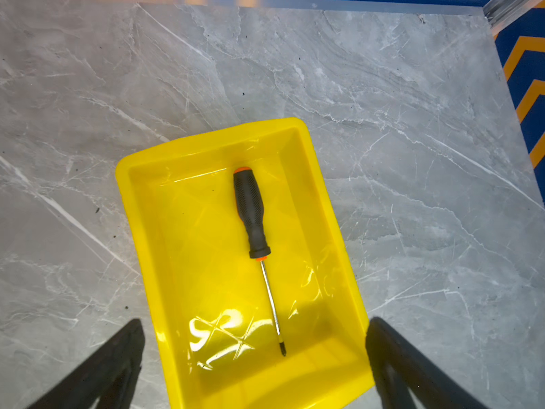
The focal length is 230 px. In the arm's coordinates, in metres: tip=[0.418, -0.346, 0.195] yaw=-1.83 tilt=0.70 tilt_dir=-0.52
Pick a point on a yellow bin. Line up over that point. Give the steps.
Yellow bin: pixel (131, 201)
Spot straight below the gripper: (229, 280)
Gap right in the image ~ -0.088 m
Gap up in the image ~ 0.069 m
Image right, in the arm's axes = (cos(yaw), sin(yaw)) = (cos(-1.83), sin(-1.83)) = (-0.256, -0.967)
Image up, in the arm's axes = (-sin(yaw), cos(yaw)) = (0.967, -0.256)
Move = gap right * image right + gap up * image up = -0.088 * (-0.256, -0.967) + 0.069 * (0.967, -0.256) = (0.089, 0.067) m
Goal = tip + move = (0.418, -0.346) + (0.089, 0.067) = (0.507, -0.279) m
Distance to move = sqrt(0.089**2 + 0.067**2) = 0.111 m
Lined up before moving (within 0.02 m)? 0.111 >= 0.02, so no
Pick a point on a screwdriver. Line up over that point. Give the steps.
Screwdriver: pixel (249, 212)
Spot straight below the gripper: (229, 280)
Gap right in the image ~ 0.018 m
Gap up in the image ~ 0.070 m
Image right, in the arm's axes = (cos(yaw), sin(yaw)) = (cos(-1.83), sin(-1.83)) = (-0.256, -0.967)
Image up, in the arm's axes = (-sin(yaw), cos(yaw)) = (0.967, -0.256)
Move = gap right * image right + gap up * image up = 0.018 * (-0.256, -0.967) + 0.070 * (0.967, -0.256) = (0.063, -0.035) m
Goal = tip + move = (0.418, -0.346) + (0.063, -0.035) = (0.481, -0.381) m
Distance to move = sqrt(0.063**2 + (-0.035)**2) = 0.072 m
Lined up before moving (within 0.02 m)? 0.072 >= 0.02, so no
